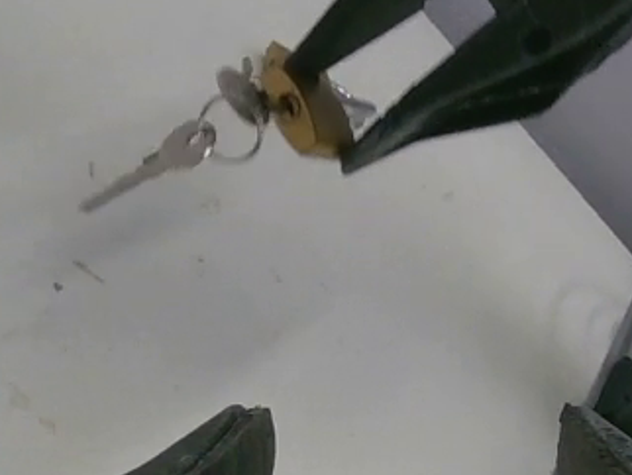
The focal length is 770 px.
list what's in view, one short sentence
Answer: A brass padlock with keys on a ring, dark gripper jaws, and a marked white surface.
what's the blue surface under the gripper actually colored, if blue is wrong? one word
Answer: White
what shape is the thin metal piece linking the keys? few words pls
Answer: a round ring
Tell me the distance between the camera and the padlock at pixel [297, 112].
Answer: 24.8 cm.
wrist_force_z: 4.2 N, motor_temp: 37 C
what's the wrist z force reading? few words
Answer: 4.2 N
